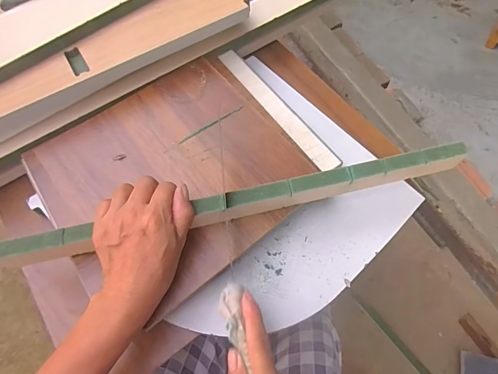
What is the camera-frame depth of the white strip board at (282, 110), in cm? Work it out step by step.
Edge pixels: (222, 54), (333, 168)
Real size across the line of sight ~ 20.6 cm
Apparent size = sqrt((333 - 222)**2 + (168 - 54)**2) = 159 px
Focal length ~ 350 px
Depth = focal length * real size / apparent size = 350 * 20.6 / 159 = 45.3 cm
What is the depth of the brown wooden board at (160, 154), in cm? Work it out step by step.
Edge pixels: (54, 225), (233, 79)
Real size across the line of sight ~ 26.3 cm
Apparent size = sqrt((233 - 54)**2 + (225 - 79)**2) = 231 px
Depth = focal length * real size / apparent size = 350 * 26.3 / 231 = 39.8 cm
